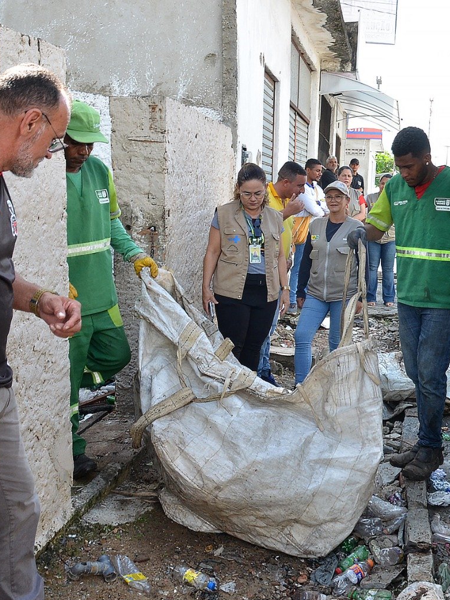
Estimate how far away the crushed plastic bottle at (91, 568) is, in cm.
296.9
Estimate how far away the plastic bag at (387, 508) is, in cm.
366.6
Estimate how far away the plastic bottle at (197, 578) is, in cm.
299.8
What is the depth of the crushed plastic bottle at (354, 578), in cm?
306.8
